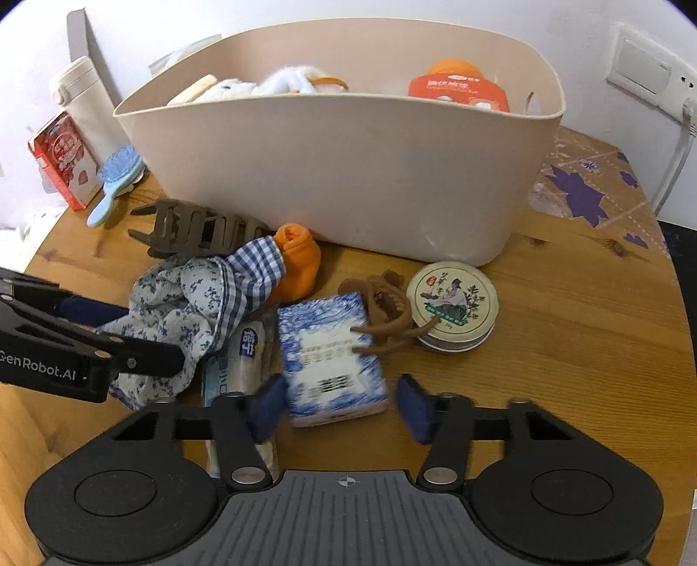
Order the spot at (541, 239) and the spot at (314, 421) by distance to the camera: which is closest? The spot at (314, 421)
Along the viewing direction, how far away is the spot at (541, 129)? 0.096 m
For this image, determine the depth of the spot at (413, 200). 0.150 m
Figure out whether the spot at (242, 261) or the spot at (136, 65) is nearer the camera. The spot at (242, 261)
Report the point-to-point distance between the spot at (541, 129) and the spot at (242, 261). 0.164 m
